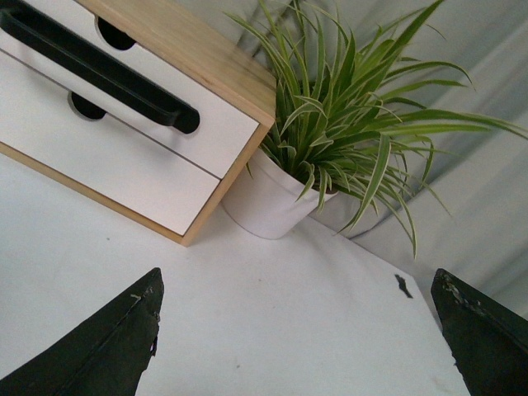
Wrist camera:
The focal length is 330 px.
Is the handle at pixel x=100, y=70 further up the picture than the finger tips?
yes
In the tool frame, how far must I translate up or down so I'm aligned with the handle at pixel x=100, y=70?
up: 2.5 centimeters
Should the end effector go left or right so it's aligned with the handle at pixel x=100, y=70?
left
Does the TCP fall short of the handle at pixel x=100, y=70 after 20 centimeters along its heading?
yes
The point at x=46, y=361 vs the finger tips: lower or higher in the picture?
lower
